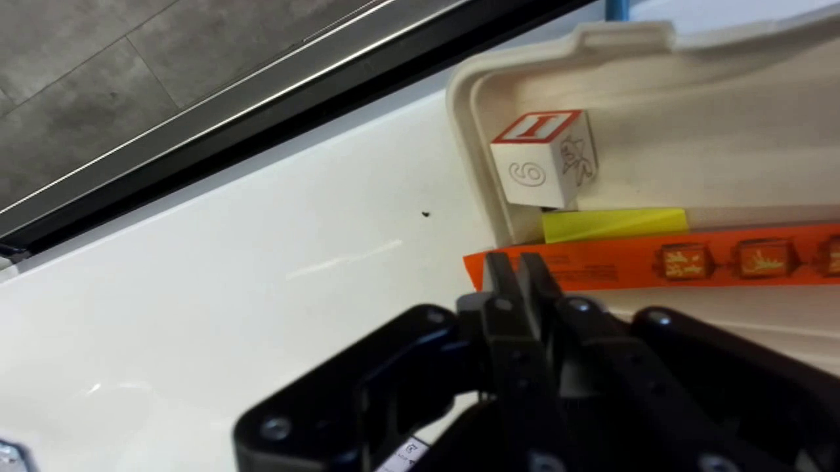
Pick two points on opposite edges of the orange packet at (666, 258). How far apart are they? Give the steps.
True size ~ 2.1 cm
Edges: (666, 236), (667, 286)
Apparent size = sqrt((667 - 666)**2 + (286 - 236)**2) = 50 px
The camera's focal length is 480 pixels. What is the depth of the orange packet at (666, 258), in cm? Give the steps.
Distance = focal length * true size / apparent size = 480 * 2.1 / 50 = 20.2 cm
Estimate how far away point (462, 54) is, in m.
0.269
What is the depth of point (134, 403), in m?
0.425
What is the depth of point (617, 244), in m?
0.203
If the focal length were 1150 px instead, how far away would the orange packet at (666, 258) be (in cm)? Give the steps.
Distance = focal length * true size / apparent size = 1150 * 2.1 / 50 = 48.3 cm
